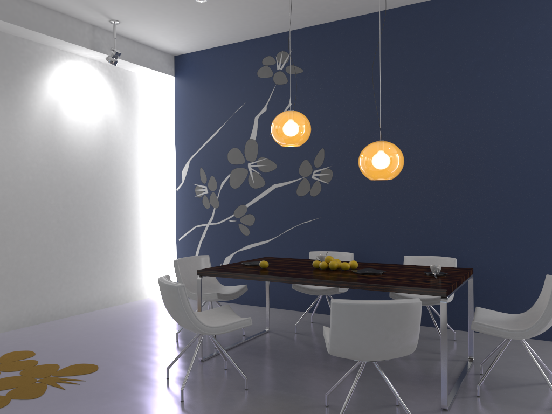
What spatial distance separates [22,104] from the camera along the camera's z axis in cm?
528

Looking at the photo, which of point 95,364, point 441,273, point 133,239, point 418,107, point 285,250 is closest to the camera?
point 441,273

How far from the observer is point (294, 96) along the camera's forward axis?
5951 mm

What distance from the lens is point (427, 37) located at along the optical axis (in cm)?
512

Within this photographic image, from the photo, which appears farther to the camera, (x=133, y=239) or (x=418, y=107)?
(x=133, y=239)

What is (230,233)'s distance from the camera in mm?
6462

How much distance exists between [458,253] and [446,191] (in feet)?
2.15

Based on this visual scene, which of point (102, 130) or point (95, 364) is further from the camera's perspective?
point (102, 130)

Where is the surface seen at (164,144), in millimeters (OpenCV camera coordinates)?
(-1674, -944, 7189)

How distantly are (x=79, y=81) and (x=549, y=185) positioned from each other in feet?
17.7

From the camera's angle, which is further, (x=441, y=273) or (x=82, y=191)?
(x=82, y=191)

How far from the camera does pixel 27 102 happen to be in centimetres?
532

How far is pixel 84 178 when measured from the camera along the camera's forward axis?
5.97m

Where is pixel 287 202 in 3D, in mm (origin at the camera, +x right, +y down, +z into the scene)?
(139, -58, 6018)

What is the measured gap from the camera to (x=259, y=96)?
621 centimetres

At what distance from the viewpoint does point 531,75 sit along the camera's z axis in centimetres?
463

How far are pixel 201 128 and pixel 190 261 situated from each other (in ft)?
8.03

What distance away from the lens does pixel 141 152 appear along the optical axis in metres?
6.79

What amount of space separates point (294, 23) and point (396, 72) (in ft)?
4.56

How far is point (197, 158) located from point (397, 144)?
2855 mm

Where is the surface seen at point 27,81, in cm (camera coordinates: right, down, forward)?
(-277, -140, 533)

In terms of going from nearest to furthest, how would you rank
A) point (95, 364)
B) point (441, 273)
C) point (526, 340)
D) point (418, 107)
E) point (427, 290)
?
point (427, 290)
point (441, 273)
point (95, 364)
point (526, 340)
point (418, 107)

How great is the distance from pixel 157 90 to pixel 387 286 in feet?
16.7
